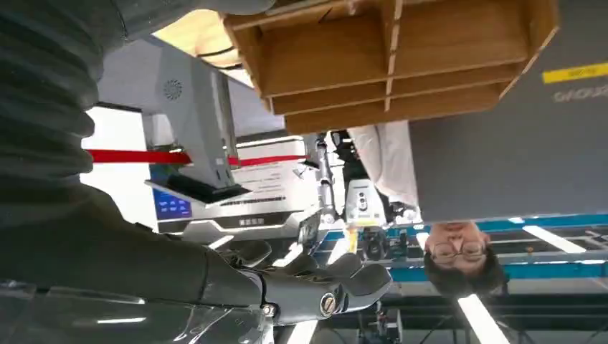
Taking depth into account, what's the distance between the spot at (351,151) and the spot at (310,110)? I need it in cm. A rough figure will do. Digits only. 198
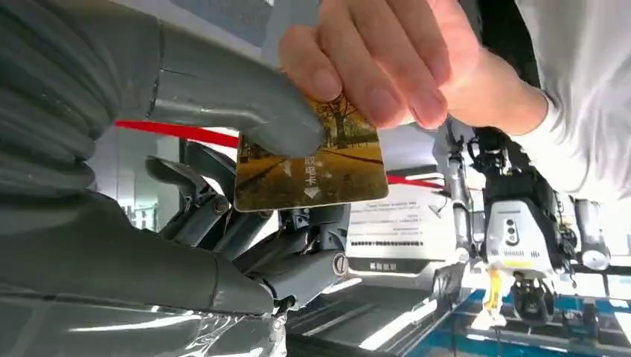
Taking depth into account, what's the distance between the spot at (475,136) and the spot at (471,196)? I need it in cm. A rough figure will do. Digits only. 36
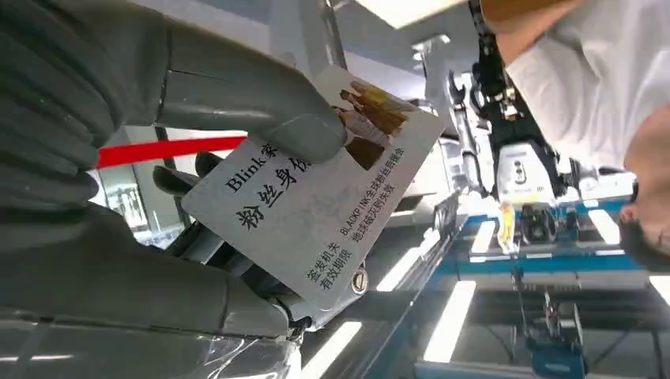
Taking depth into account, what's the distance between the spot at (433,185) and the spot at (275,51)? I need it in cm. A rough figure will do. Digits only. 679
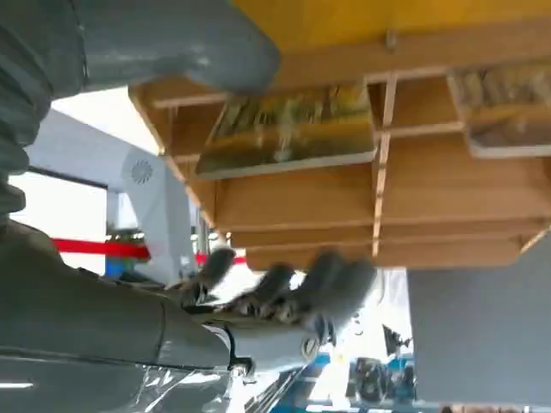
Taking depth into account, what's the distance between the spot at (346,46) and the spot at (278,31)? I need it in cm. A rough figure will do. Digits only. 3
